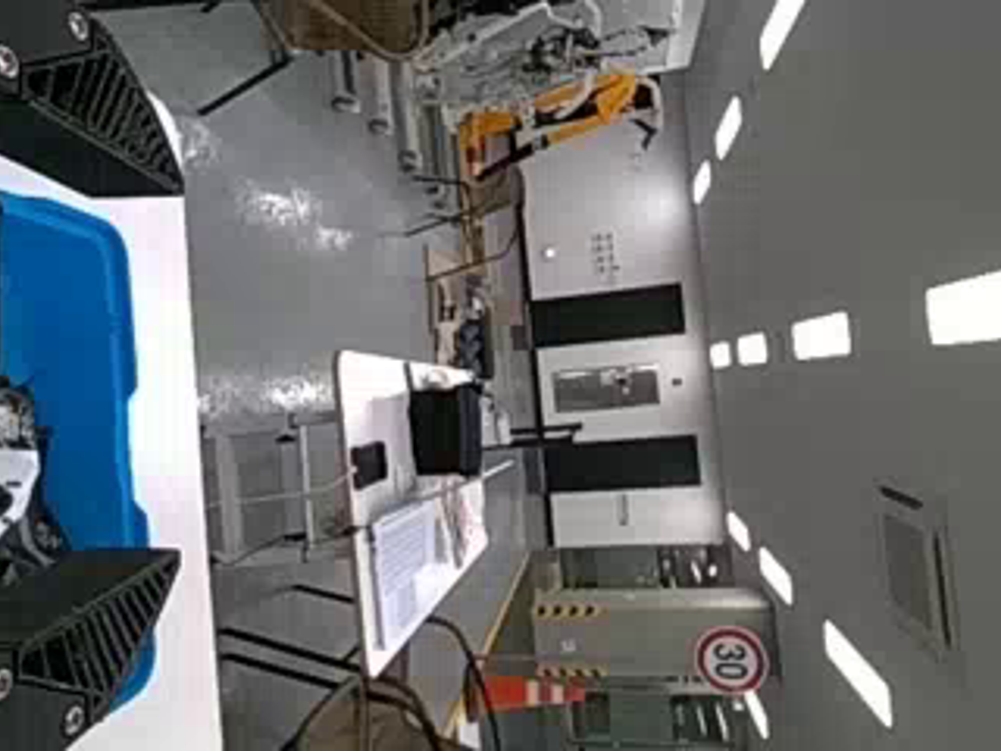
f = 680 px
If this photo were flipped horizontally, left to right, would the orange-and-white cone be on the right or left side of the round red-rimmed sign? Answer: right
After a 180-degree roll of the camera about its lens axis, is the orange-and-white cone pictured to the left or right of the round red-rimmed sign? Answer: right
